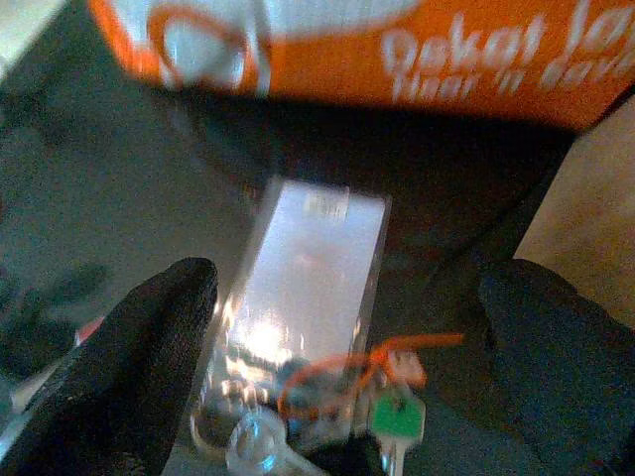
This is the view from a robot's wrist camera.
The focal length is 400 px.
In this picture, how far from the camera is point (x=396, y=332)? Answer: About 17.4 centimetres from the camera.
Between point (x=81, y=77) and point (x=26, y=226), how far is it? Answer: The distance is about 9.8 centimetres.
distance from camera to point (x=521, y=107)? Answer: Looks like 16.8 centimetres.
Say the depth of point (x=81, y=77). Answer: Roughly 24.0 centimetres from the viewpoint.
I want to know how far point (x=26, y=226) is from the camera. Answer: It's roughly 20.2 centimetres from the lens.
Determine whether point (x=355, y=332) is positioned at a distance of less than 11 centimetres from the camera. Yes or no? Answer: no
